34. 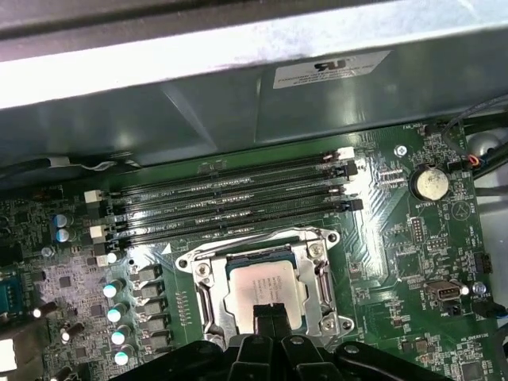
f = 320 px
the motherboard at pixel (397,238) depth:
19.8 cm.
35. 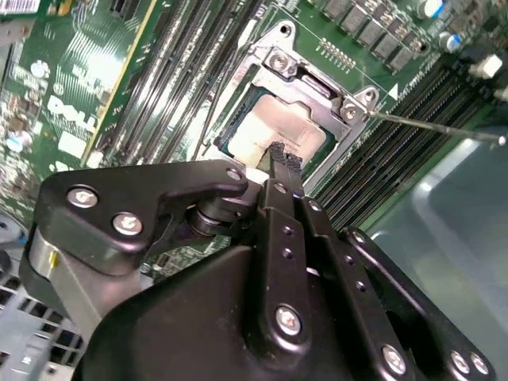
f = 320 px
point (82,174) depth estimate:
7.7 cm.
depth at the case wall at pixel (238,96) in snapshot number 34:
9.8 cm.
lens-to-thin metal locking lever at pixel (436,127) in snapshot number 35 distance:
12.5 cm.
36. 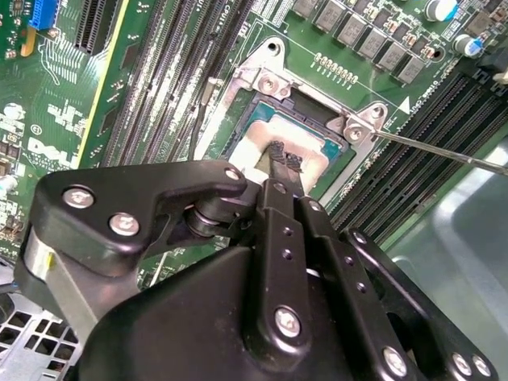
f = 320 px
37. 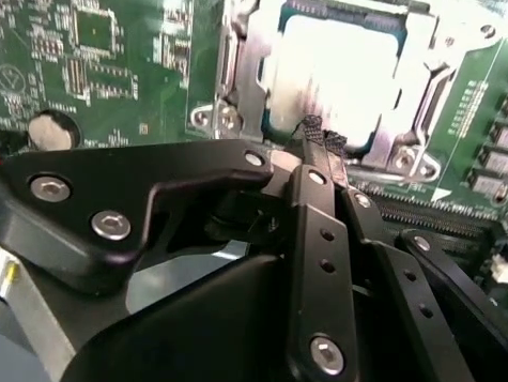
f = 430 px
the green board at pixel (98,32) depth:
16.5 cm.
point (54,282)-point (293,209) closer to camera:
Point (54,282).
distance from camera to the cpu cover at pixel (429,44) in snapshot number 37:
13.6 cm.
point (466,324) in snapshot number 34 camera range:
19.9 cm.
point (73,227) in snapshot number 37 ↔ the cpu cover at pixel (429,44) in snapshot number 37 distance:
12.2 cm.
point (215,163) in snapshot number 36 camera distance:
11.5 cm.
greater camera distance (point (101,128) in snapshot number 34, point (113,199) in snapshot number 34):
Point (113,199) in snapshot number 34.
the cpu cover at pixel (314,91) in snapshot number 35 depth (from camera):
15.8 cm.
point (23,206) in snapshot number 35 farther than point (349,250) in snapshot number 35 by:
10.2 cm.
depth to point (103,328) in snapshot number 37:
6.9 cm.
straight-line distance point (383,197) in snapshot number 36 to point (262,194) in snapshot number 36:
8.8 cm.
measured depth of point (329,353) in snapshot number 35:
6.8 cm.
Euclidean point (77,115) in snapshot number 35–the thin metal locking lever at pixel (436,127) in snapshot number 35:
17.6 cm.
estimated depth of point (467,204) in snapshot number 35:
16.3 cm.
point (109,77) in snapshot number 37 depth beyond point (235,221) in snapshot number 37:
6.4 cm.
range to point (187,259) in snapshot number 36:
20.1 cm.
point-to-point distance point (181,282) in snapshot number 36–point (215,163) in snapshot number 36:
5.6 cm.
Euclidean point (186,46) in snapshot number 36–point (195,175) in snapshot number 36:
6.4 cm.
